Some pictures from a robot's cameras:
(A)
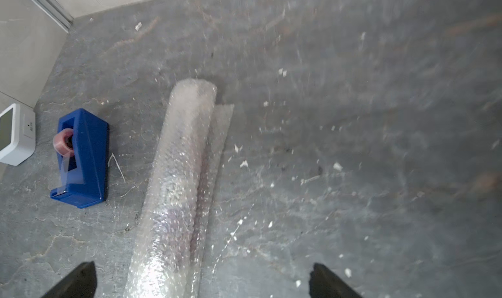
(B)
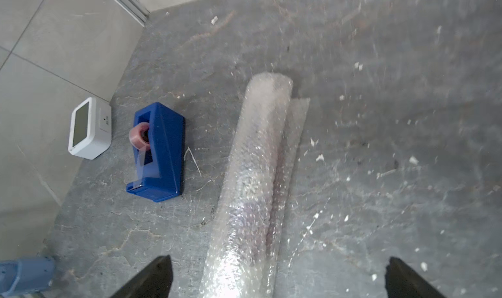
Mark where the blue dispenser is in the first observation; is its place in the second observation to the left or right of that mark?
Right
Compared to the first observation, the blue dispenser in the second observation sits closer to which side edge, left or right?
Right
